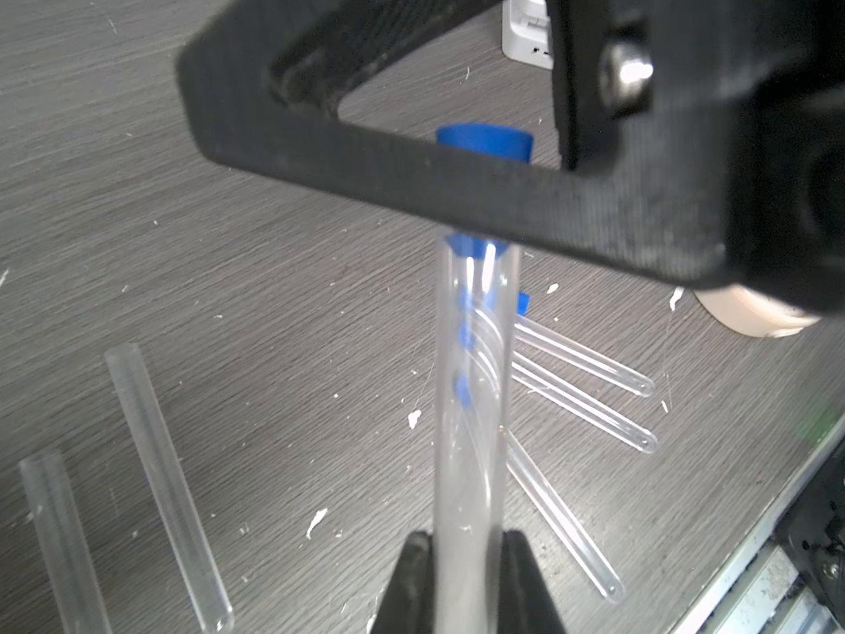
7 cm forward along the gripper axis — would that still leave it short of the test tube at pixel (127,369)?
a. No
b. Yes
b
Tell me whether the test tube at pixel (127,369) is left or right of the end effector.
a. right
b. left
b
